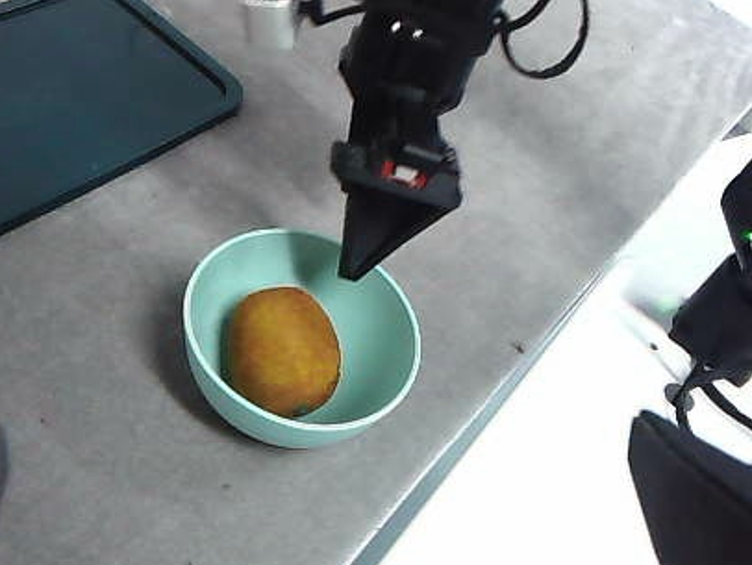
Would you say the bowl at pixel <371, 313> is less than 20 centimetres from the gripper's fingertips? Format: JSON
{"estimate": false}
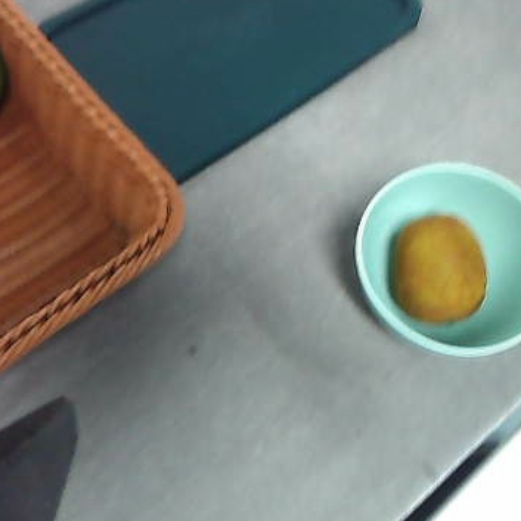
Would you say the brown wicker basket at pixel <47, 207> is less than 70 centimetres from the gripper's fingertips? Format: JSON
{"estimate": true}
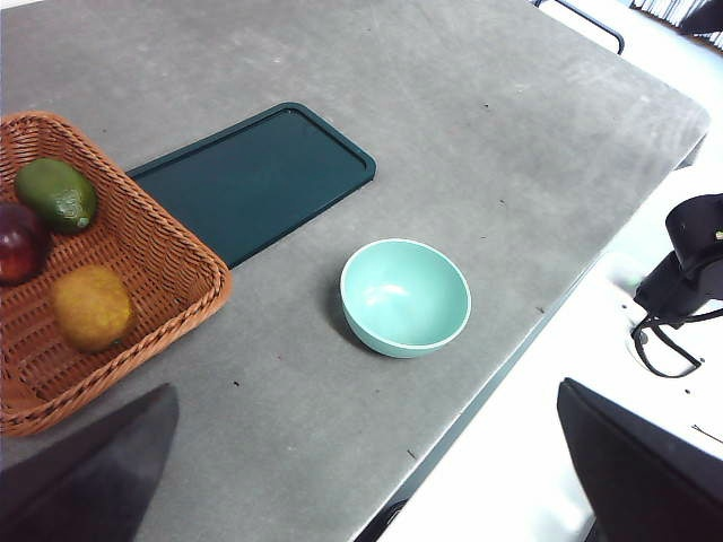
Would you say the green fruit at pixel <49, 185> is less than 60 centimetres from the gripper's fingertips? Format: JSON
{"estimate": true}
